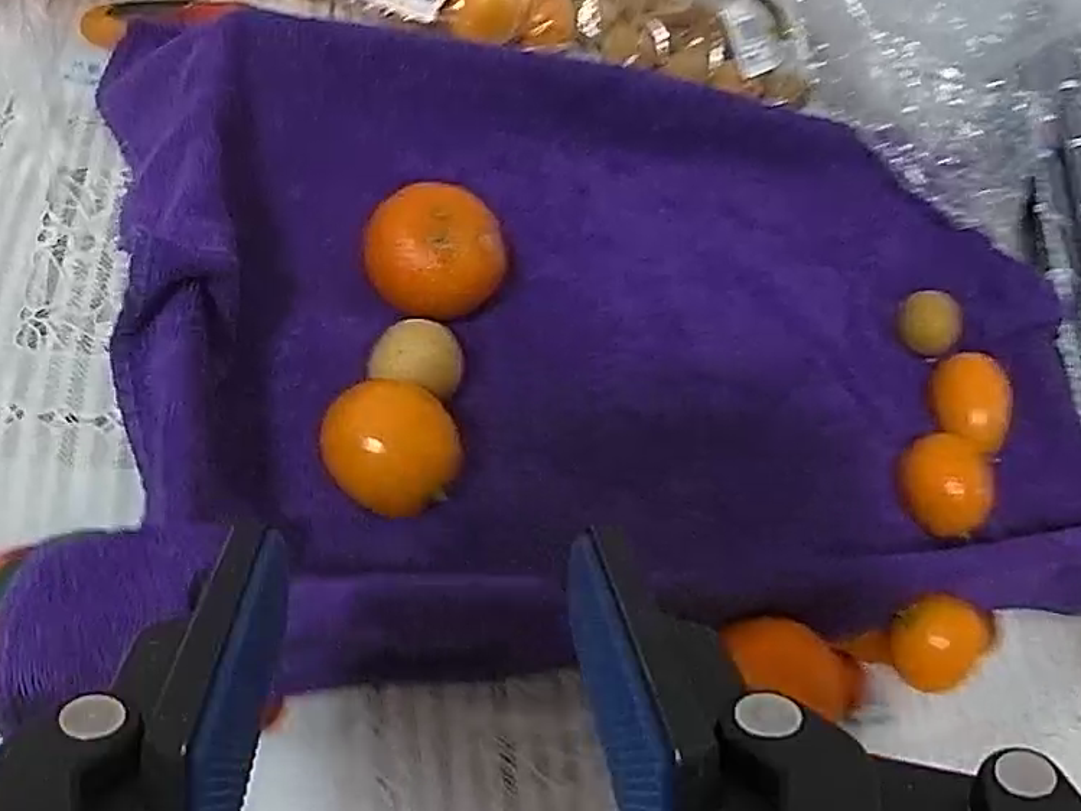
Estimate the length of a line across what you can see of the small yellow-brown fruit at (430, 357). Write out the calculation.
True size ≈ 2.4 cm
Edges: (375, 343), (462, 366)
Size in the image = sqrt((462 - 375)^2 + (366 - 343)^2) = 90 px
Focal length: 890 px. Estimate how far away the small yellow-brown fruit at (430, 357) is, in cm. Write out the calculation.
Depth = focal length * true size / size in the image = 890 * 2.4 / 90 = 23.7 cm
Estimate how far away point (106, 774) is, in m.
0.070
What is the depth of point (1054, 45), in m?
0.315
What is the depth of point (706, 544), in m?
0.243
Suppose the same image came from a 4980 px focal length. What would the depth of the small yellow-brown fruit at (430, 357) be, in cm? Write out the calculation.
Depth = focal length * true size / size in the image = 4980 * 2.4 / 90 = 132.8 cm
